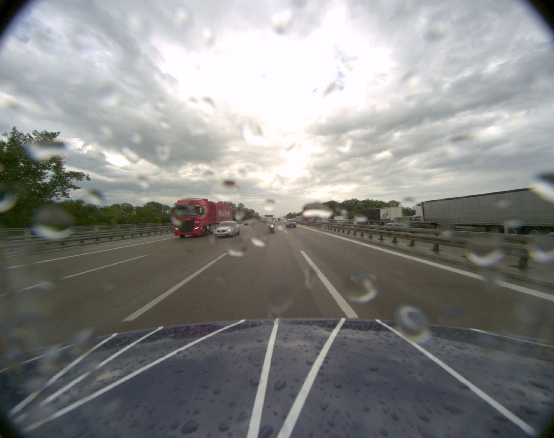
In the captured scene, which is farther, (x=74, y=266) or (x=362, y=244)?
(x=362, y=244)

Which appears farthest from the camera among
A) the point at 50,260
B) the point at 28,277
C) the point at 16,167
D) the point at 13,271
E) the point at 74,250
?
the point at 16,167

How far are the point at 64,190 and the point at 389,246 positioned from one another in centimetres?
3472

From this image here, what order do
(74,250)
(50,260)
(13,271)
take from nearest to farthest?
(13,271) < (50,260) < (74,250)

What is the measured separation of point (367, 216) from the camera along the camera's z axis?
34.0 m

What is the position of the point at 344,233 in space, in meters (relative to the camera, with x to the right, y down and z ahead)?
(6.24, 1.15, 18.16)

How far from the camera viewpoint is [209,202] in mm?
23121

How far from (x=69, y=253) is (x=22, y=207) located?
19625 millimetres

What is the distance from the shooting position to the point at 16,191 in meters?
18.8

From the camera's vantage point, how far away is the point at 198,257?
29.1 ft

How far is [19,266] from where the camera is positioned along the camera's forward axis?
8.14 metres

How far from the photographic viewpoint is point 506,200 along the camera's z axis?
16.4 meters

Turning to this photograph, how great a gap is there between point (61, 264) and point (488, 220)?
29847 millimetres

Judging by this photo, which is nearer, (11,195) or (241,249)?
(241,249)

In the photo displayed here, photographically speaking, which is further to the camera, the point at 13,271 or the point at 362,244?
the point at 362,244

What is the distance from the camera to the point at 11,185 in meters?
20.0

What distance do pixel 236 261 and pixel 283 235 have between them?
11410 mm

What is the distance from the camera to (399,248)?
933 cm

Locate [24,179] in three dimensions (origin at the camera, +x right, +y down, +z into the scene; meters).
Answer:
(-26.68, -4.34, 20.44)

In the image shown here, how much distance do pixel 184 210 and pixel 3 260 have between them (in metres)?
11.5

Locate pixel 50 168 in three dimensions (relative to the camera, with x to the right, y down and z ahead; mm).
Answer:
(-26519, -6133, 22664)

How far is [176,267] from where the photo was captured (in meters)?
7.10

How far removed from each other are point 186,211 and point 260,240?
9321 millimetres
